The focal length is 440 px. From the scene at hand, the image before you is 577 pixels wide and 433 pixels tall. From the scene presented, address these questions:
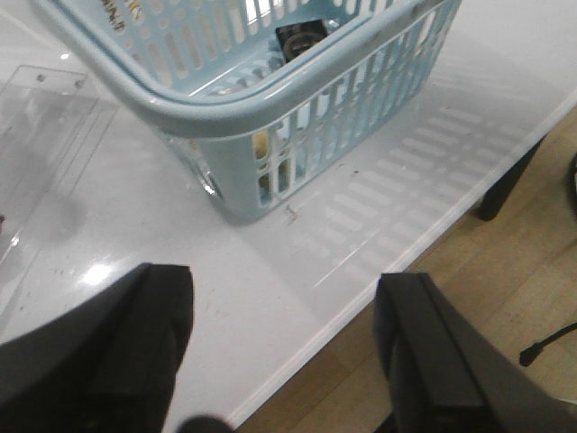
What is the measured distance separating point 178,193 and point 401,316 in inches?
13.79

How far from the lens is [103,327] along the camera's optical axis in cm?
8.3

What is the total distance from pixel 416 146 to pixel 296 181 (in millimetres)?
132

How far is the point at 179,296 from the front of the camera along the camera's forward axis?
0.10 meters

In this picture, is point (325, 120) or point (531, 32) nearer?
point (325, 120)

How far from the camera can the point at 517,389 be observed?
7.3cm

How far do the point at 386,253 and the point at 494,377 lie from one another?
0.31m

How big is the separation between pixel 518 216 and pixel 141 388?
145.0 cm

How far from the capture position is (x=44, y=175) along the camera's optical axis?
43.5cm

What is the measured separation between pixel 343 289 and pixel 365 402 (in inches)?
31.47

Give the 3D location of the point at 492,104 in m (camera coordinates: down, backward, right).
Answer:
(-0.095, -0.457, 0.209)

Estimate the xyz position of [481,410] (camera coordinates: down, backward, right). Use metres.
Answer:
(0.034, -0.070, 0.030)

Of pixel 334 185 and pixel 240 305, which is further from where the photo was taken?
pixel 334 185

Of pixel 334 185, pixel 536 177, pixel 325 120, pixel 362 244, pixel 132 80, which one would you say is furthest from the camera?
pixel 536 177

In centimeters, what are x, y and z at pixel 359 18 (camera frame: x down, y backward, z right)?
(-10.2, -25.6, 4.0)

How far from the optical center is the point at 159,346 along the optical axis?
85 mm

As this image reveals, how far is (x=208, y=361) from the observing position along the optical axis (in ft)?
1.11

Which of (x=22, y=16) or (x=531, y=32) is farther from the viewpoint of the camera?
(x=22, y=16)

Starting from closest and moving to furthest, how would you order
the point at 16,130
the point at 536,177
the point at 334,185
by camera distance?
the point at 334,185, the point at 16,130, the point at 536,177

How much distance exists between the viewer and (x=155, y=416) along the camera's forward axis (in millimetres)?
84

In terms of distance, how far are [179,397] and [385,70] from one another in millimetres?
292

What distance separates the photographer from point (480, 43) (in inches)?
19.81

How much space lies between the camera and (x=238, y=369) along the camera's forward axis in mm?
335
